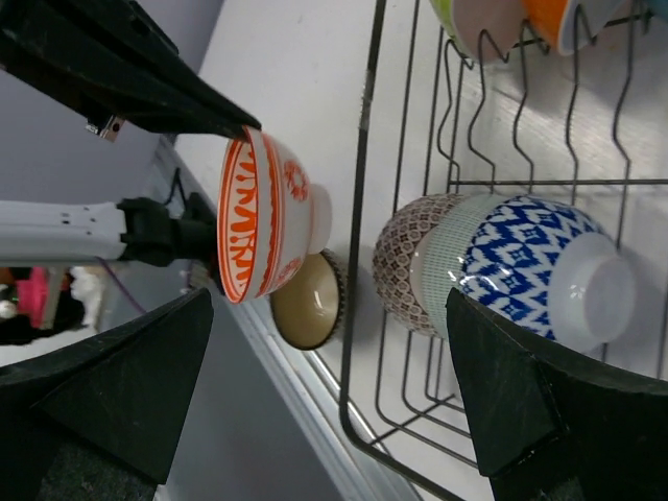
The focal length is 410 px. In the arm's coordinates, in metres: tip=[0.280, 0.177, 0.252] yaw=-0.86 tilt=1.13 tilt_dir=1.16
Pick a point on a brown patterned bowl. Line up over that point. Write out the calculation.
Brown patterned bowl: at (398, 245)
Where the gripper would land: (541, 288)
Error right in the picture: about -0.064 m
Error up in the picture: about 0.031 m
Picture right, in the arm's axes = (cos(yaw), sin(yaw)) = (cos(-0.86), sin(-0.86)) = (0.652, -0.758)
Picture up, in the arm's axes = (-sin(yaw), cos(yaw)) = (0.758, 0.652)
Move = error right * picture right + error up * picture up = -0.064 * (0.652, -0.758) + 0.031 * (0.758, 0.652) = (-0.018, 0.069) m
Target = tip + move = (0.280, 0.177) + (-0.018, 0.069) = (0.262, 0.246) m
Length of the move = sqrt((-0.018)^2 + 0.069^2) = 0.071 m
Lined up already (within 0.02 m)? 0.071 >= 0.02, so no
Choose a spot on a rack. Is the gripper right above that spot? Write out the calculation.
Rack: at (451, 129)
Where the gripper would land: (541, 288)
Error right in the picture: about -0.074 m
Error up in the picture: about 0.147 m
Picture right, in the arm's axes = (cos(yaw), sin(yaw)) = (cos(-0.86), sin(-0.86)) = (0.652, -0.758)
Picture up, in the arm's axes = (-sin(yaw), cos(yaw)) = (0.758, 0.652)
Move = error right * picture right + error up * picture up = -0.074 * (0.652, -0.758) + 0.147 * (0.758, 0.652) = (0.063, 0.152) m
Target = tip + move = (0.280, 0.177) + (0.063, 0.152) = (0.343, 0.329) m
Length of the move = sqrt(0.063^2 + 0.152^2) = 0.165 m
Lined up (within 0.02 m)? 0.165 >= 0.02, so no
